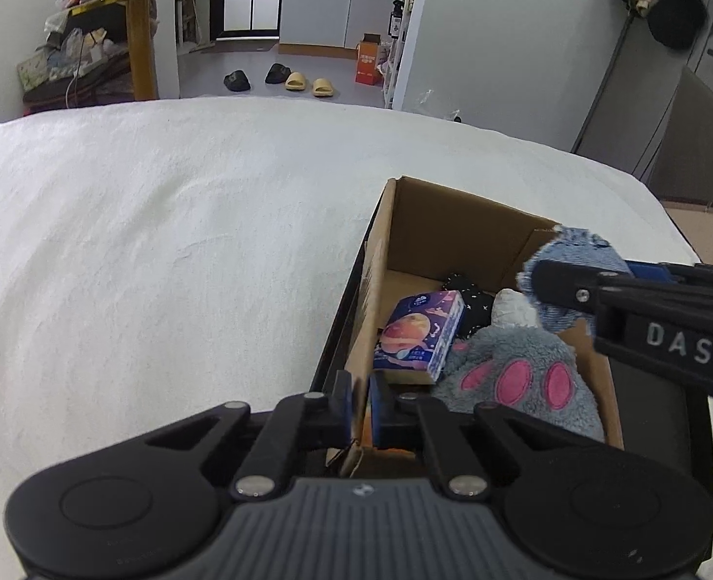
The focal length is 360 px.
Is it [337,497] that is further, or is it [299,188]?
[299,188]

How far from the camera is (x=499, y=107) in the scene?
4.590 feet

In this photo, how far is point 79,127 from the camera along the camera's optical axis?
0.496m

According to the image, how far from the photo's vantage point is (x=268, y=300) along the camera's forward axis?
1.006 ft

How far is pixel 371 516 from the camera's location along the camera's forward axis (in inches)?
2.03

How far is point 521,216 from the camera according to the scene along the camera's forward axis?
26.0 centimetres

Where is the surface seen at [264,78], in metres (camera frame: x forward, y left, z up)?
(1.824, 0.542, 1.239)

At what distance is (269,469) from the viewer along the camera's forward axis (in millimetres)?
65

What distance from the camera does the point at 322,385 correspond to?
24.4 centimetres

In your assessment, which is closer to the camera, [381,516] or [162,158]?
[381,516]

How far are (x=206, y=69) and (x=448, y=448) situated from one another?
258.9cm

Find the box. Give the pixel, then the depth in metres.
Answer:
[374, 280], 0.180 metres

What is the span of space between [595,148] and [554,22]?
0.623m

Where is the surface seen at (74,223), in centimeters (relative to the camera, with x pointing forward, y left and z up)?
(34.2, 34.6, 8.2)

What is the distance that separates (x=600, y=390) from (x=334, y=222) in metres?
0.299

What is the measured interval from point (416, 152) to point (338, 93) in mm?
1492

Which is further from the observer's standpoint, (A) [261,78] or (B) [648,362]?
(A) [261,78]

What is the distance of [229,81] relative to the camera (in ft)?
5.409
